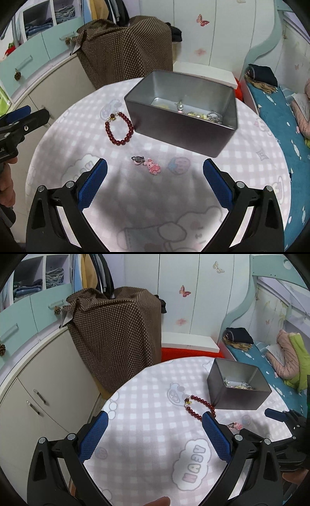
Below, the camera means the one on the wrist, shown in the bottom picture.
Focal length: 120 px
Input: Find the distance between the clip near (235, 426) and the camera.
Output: about 186 mm
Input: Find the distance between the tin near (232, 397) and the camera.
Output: about 193 mm
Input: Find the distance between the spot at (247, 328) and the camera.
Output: about 1064 mm
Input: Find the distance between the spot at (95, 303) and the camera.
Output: about 467 mm
